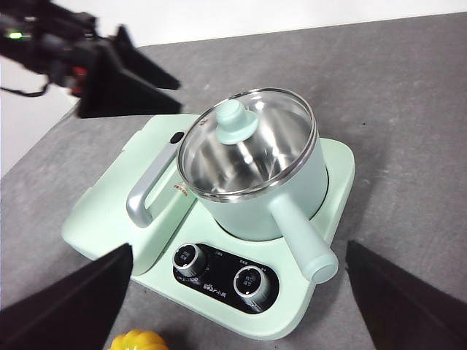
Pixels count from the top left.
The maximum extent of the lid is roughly 5.9 inches.
